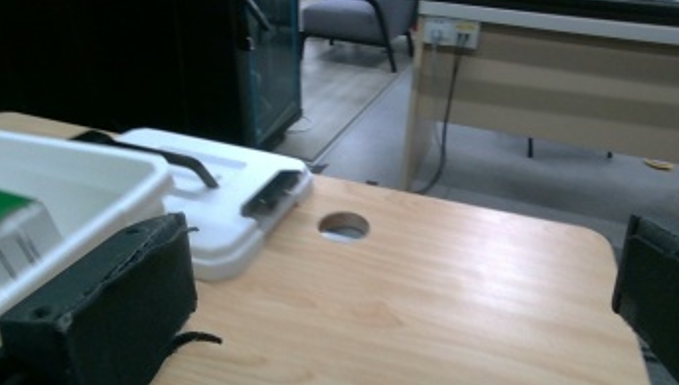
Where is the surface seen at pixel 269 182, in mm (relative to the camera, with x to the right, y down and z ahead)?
(-64, -9, 405)

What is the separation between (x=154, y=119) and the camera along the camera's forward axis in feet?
5.250

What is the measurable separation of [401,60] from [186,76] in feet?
7.431

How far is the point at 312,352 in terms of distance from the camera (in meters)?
0.290

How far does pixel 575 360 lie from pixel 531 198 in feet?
5.100

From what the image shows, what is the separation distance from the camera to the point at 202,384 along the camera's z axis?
269 millimetres

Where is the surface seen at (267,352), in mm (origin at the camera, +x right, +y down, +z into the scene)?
(-48, 108, 290)

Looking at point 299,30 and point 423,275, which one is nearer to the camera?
point 423,275

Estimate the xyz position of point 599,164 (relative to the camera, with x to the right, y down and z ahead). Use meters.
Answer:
(1.247, -0.134, 1.977)

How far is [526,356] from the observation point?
287mm

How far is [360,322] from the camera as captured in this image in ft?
1.026

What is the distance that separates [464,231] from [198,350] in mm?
256

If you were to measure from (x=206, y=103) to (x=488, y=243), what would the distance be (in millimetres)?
1380

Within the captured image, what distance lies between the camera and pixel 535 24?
1.247 m

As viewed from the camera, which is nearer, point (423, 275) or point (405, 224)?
point (423, 275)

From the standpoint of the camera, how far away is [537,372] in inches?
10.85

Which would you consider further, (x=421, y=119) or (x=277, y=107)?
(x=277, y=107)

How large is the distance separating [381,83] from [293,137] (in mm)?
1039

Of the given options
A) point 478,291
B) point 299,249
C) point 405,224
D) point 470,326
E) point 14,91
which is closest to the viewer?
point 470,326

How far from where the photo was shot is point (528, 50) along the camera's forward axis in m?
1.299

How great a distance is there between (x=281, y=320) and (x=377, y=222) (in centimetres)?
14.9

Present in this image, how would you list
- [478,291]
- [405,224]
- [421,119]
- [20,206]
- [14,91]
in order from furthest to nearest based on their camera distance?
1. [421,119]
2. [14,91]
3. [405,224]
4. [478,291]
5. [20,206]

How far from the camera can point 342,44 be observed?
3.826 metres
